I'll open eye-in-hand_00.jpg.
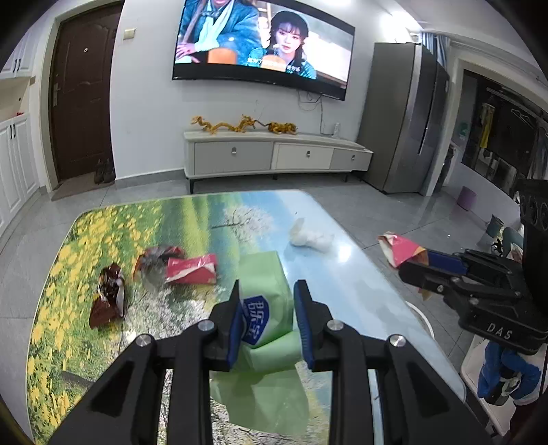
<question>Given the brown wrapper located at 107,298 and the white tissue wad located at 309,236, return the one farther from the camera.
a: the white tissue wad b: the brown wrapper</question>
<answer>a</answer>
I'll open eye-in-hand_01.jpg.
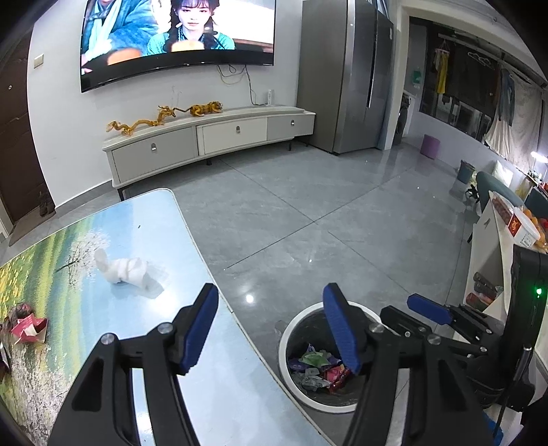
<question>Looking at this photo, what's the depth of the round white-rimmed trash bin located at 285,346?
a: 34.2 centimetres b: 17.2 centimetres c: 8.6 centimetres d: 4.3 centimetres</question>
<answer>a</answer>
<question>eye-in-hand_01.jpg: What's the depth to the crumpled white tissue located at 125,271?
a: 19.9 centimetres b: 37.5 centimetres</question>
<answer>a</answer>
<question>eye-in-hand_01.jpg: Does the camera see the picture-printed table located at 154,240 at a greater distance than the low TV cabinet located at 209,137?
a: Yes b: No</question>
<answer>b</answer>
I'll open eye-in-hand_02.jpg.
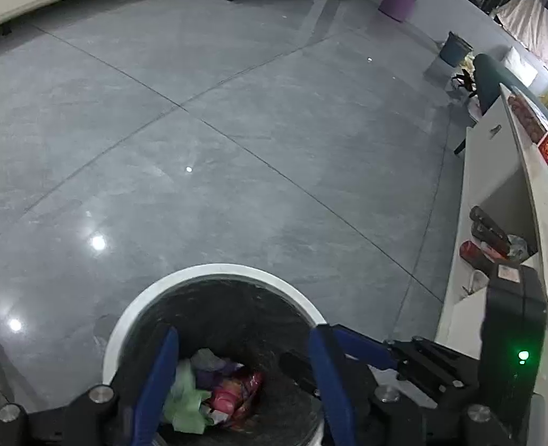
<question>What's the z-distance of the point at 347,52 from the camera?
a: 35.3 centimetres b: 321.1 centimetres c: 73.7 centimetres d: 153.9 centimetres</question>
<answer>d</answer>
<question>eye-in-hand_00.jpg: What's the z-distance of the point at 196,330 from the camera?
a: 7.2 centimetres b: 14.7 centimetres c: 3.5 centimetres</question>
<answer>a</answer>
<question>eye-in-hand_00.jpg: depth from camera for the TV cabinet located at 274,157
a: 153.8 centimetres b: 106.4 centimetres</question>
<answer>a</answer>
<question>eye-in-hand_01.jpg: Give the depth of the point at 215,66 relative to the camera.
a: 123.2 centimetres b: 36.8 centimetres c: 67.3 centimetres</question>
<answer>a</answer>
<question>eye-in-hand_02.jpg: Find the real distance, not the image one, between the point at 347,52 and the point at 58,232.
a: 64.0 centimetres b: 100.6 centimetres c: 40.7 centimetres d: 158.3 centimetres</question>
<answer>d</answer>
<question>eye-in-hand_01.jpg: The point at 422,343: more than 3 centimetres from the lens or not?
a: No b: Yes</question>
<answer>b</answer>
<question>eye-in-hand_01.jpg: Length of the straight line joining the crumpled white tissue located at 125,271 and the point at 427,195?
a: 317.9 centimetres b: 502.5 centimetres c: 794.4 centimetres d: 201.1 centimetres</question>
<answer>d</answer>
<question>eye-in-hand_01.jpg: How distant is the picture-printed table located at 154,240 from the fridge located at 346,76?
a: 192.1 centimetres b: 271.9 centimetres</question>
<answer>a</answer>
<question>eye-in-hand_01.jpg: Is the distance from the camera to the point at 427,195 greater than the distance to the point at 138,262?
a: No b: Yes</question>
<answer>b</answer>
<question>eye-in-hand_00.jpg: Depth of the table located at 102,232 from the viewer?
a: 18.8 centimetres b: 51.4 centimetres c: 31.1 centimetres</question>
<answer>c</answer>
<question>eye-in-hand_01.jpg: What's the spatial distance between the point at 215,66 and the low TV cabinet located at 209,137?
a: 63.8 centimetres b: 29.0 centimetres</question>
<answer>a</answer>
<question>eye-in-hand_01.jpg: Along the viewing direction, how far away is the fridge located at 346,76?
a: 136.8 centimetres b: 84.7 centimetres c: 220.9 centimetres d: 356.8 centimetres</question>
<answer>a</answer>
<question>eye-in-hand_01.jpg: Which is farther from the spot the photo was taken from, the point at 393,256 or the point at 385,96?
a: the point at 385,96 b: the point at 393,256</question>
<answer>a</answer>
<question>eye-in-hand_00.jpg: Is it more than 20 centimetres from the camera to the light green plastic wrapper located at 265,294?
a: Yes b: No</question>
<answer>b</answer>
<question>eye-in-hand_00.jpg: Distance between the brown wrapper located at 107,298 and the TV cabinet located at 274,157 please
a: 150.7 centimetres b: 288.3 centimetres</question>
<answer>a</answer>
